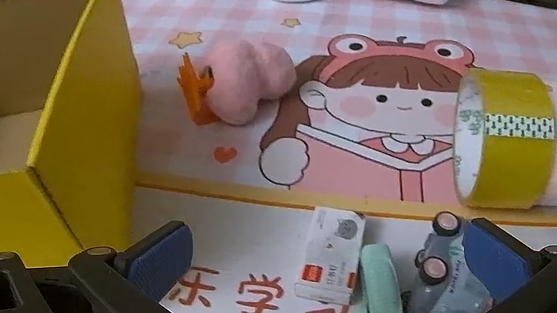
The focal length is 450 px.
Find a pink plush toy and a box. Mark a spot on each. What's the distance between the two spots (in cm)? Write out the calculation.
Pink plush toy: at (251, 73), depth ≈ 32.3 cm
Box: at (334, 242), depth ≈ 24.0 cm
Difference in the image plane ≈ 11.8 cm
Depth difference = 32.3 - 24.0 = 8.3 cm
Straight-line distance = √(difference in the image plane² + depth difference²) = √(11.8² + 8.3²) = 14.4 cm
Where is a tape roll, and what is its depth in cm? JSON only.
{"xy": [506, 124], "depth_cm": 23.0}
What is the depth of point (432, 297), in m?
0.192
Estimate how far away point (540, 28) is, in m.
0.482
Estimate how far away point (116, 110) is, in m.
0.264
